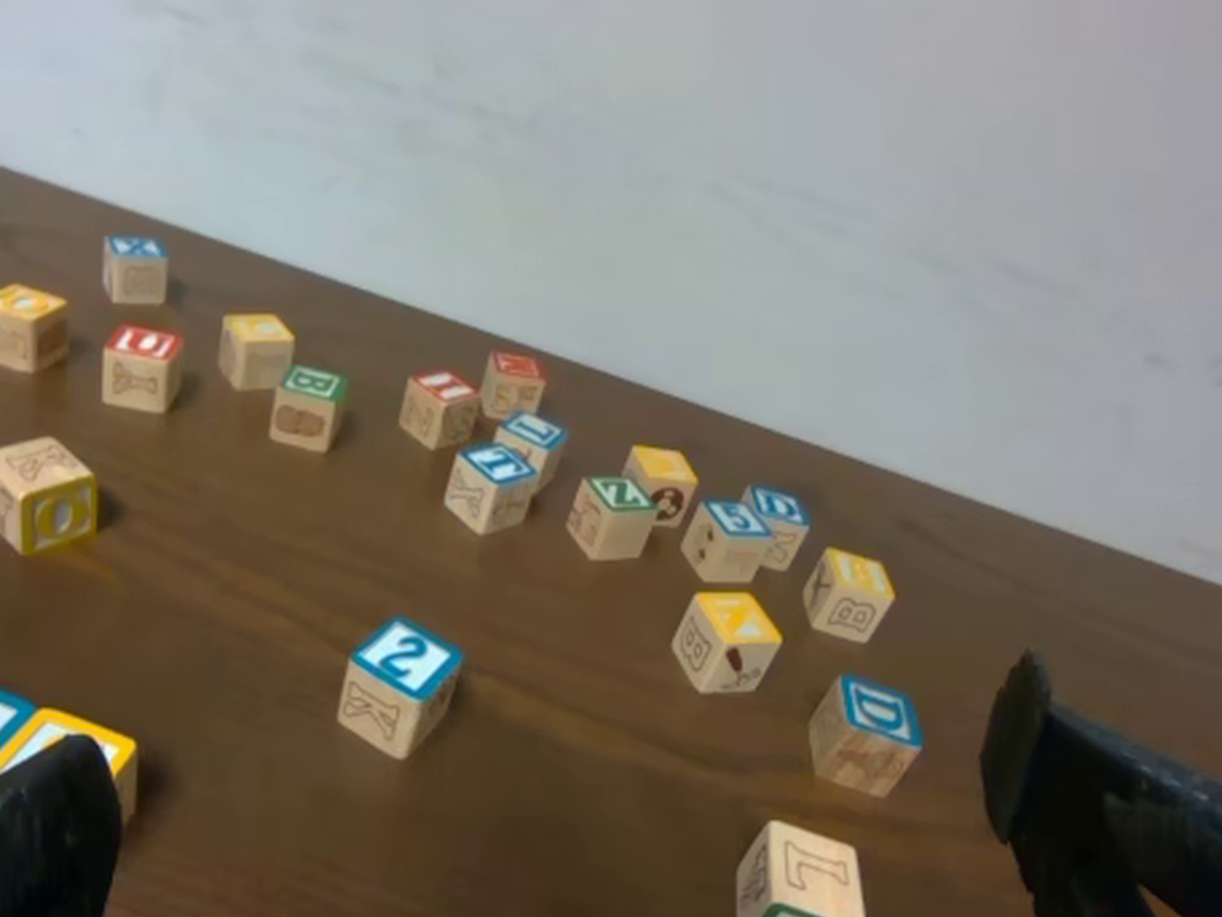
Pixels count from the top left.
If someone meant to list the yellow-faced cube at pixel 38,486 and the blue-edged cube at pixel 866,733 from right to left but mistakenly went left to right, which would they name first, the blue-edged cube at pixel 866,733 or the yellow-faced cube at pixel 38,486? The yellow-faced cube
Which of the blue-edged cube at pixel 866,733 or the yellow-faced cube at pixel 38,486 does not have the other one to its left, from the camera's view? The yellow-faced cube
